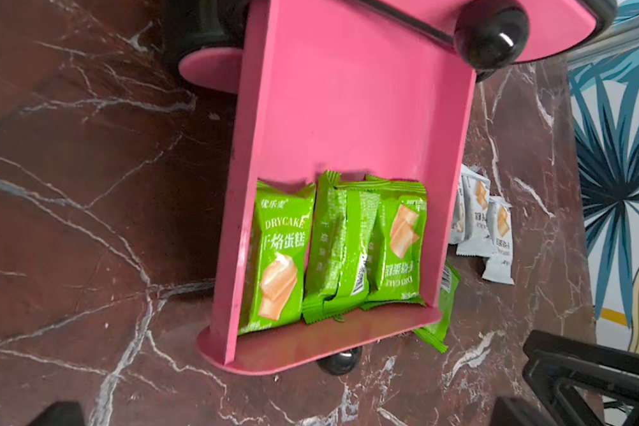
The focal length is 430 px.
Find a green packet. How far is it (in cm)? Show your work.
Position in the image: (281, 227)
Endpoints: (269, 328), (285, 194)
Size in pixels = sqrt((285 - 269)^2 + (328 - 194)^2) = 135 px
True size ≈ 6.5 cm
Depth = focal length * true size / size in pixels = 430 * 6.5 / 135 = 20.7 cm
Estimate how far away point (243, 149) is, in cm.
18.9
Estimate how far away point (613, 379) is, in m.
0.193
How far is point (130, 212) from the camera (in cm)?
22.8
